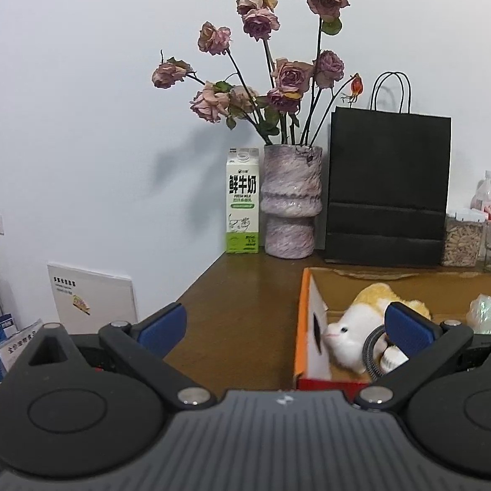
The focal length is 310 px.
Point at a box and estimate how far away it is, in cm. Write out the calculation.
Position in the image: (243, 160)
Endpoints: (226, 200), (258, 200)
Size in pixels = 258 - 226 = 32 px
Actual size: about 7.1 cm
Depth = focal length * actual size / size in pixels = 310 * 7.1 / 32 = 68.8 cm
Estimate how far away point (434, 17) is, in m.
0.599
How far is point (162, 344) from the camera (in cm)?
11.7
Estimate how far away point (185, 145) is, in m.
0.764
